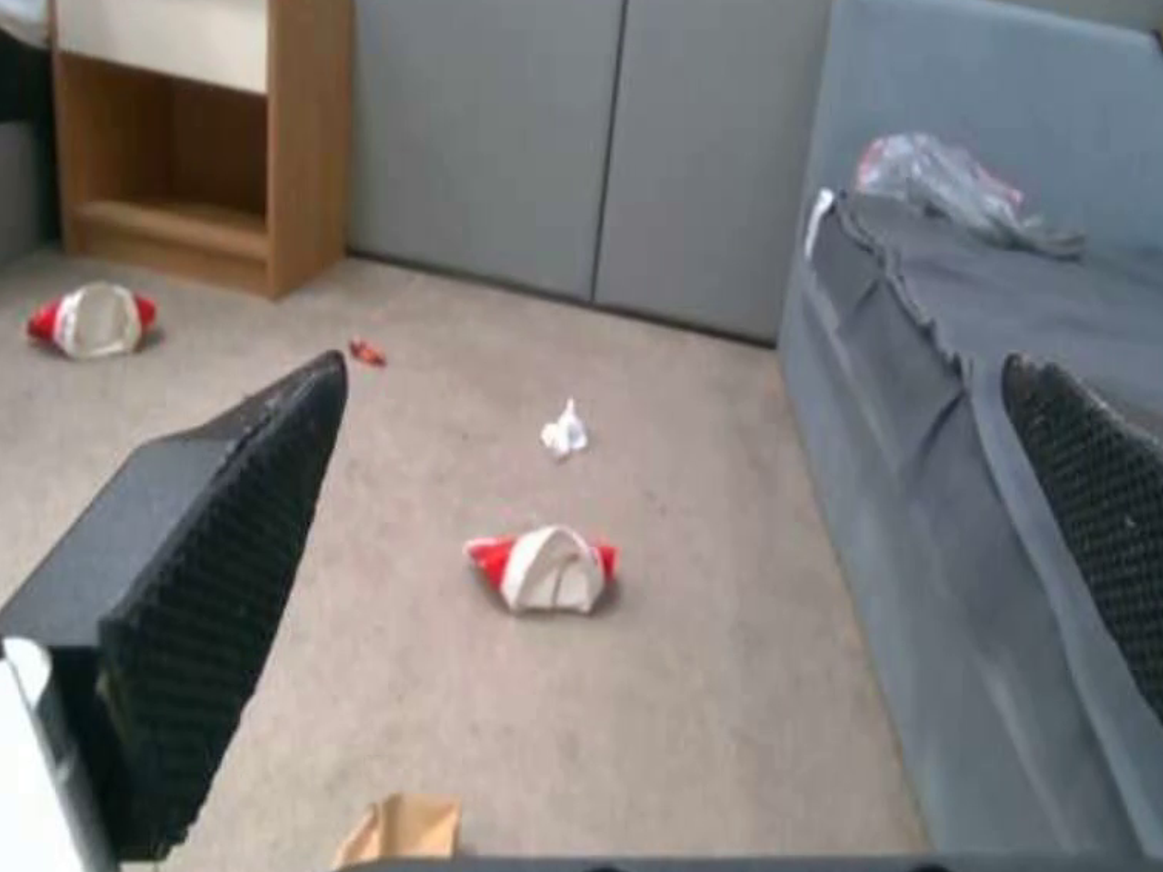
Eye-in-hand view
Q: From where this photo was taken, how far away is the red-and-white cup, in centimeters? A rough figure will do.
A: about 73 cm
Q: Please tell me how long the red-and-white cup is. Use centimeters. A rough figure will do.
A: about 14 cm
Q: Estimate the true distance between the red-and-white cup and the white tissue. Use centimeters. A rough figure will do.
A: about 31 cm
